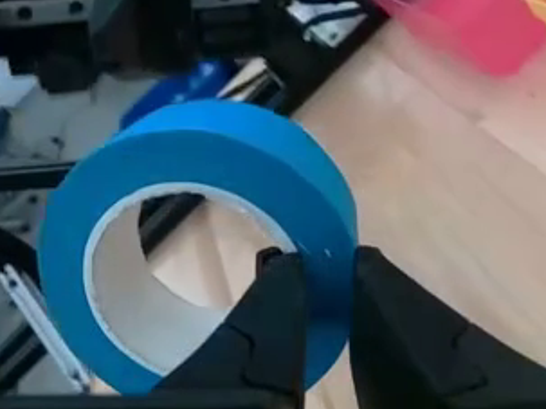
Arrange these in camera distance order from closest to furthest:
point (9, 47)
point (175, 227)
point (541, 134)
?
1. point (9, 47)
2. point (541, 134)
3. point (175, 227)

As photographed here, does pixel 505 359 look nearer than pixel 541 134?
Yes

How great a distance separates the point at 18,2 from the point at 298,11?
0.396 metres

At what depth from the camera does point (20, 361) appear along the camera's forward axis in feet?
2.241

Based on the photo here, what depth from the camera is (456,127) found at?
1.402 ft

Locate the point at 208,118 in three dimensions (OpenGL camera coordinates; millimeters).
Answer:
(-12, 15, -103)

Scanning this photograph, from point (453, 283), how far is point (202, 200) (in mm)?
340

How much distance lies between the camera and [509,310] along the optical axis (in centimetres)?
31.7

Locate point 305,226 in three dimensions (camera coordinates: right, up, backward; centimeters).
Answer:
(0.5, -0.3, -9.7)

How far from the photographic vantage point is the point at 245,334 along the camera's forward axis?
0.234 ft

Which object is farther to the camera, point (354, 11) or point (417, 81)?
point (354, 11)

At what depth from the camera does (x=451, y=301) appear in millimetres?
346

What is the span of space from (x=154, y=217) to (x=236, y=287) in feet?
0.598

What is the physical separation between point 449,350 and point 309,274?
0.036 meters

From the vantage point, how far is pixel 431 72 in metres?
0.485

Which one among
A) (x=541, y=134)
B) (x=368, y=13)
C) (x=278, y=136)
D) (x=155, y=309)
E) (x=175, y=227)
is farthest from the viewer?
(x=175, y=227)

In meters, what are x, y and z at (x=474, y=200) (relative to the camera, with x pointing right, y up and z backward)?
(0.130, 0.003, -0.377)

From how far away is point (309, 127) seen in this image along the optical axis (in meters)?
0.571

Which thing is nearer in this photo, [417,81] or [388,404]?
[388,404]

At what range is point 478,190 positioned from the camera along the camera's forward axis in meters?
0.380

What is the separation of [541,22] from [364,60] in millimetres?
198

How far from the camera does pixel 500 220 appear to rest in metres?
0.355

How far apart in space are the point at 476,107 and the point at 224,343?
397mm
